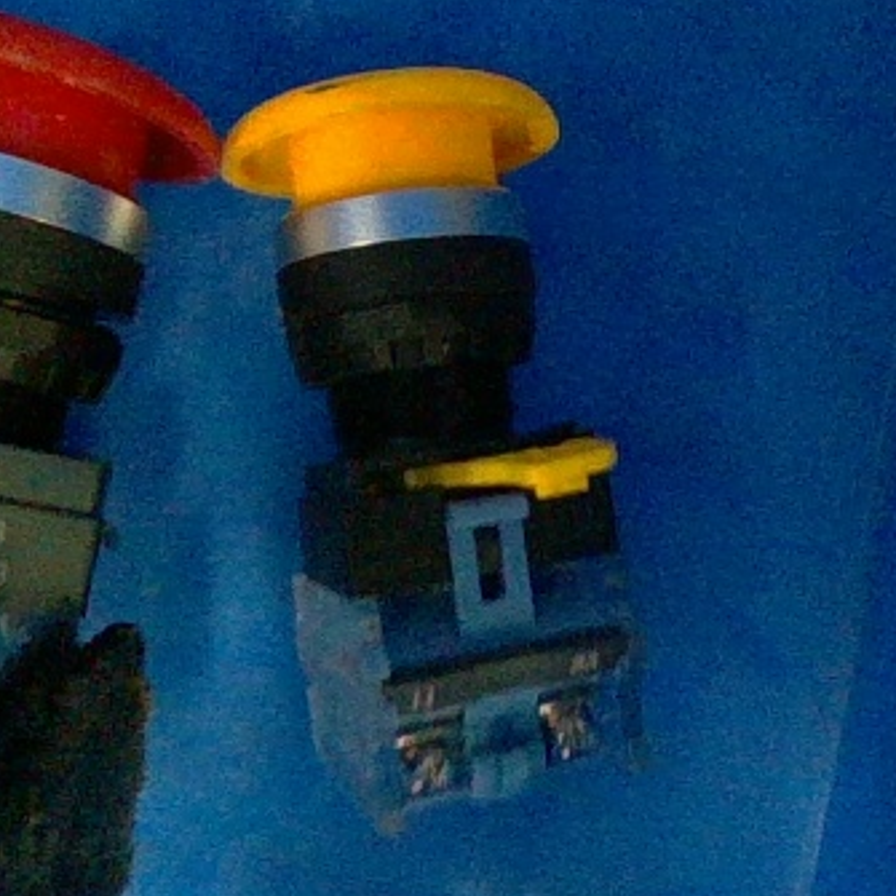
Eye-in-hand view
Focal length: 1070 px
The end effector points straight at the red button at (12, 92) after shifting 2 inches to the left and 2 inches up.
